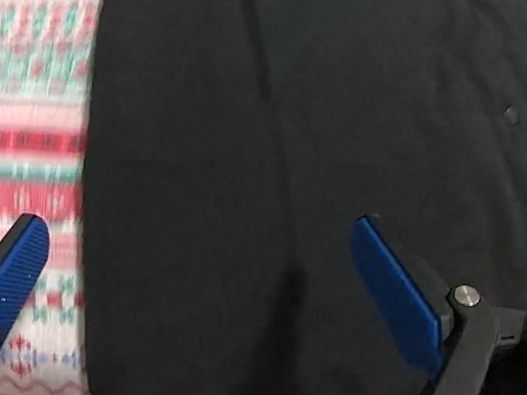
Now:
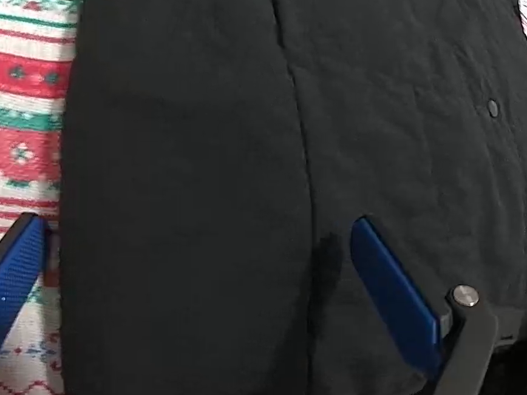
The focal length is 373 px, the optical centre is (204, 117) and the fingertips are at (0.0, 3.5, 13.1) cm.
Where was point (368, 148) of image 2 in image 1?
[359, 181]
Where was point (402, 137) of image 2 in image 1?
[395, 164]
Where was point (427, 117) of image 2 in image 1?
[426, 139]
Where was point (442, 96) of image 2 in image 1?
[446, 114]
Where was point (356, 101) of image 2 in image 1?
[343, 136]
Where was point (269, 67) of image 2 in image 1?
[253, 121]
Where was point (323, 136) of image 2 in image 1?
[305, 177]
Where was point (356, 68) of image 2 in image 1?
[345, 104]
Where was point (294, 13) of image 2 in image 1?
[280, 63]
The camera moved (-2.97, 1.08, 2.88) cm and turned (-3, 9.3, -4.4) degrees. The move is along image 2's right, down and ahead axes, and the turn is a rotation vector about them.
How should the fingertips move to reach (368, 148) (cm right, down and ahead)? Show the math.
Match in image 1: (359, 181)
Lens distortion: large, but it has little effect on this depth
Without the rotation = (359, 181) rotated by (3, -9.3, 4.4) degrees = (287, 167)
Shift in x = 287 - 368 = -81 px
Pixels from centre = 287 - 204 = 83 px
Depth = (focal length · move right - pixels from centre · move ahead) / shift = (373 · (-2.97) - 83 · 2.88) / (-81) = (-1107.81 - 239.04) / (-81) = -1346.85 / (-81) = 16.6 cm
Right of the camera ≈ 7.9 cm
Down from the camera ≈ 1.5 cm
Offset = (right, down, depth) - fingertips = (7.9, 1.5, 16.6) - (0.0, 3.5, 13.1) = (7.9, -2.0, 3.5) cm
Between the fingers? no
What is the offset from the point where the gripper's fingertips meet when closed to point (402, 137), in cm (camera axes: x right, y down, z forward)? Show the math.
Match in image 1: (395, 164)
Lens distortion: large, but it has little effect on this depth
Without the rotation = (395, 164) rotated by (3, -9.3, 4.4) degrees = (320, 153)
Shift in x = 320 - 402 = -82 px
Pixels from centre = 320 - 204 = 116 px
Depth = (focal length · move right - pixels from centre · move ahead) / shift = (373 · (-2.97) - 116 · 2.88) / (-82) = (-1107.81 - 334.08) / (-82) = -1441.89 / (-82) = 17.6 cm
Right of the camera ≈ 10.5 cm
Down from the camera ≈ 1.1 cm
Offset = (right, down, depth) - fingertips = (10.5, 1.1, 17.6) - (0.0, 3.5, 13.1) = (10.5, -2.4, 4.5) cm
Between the fingers? no
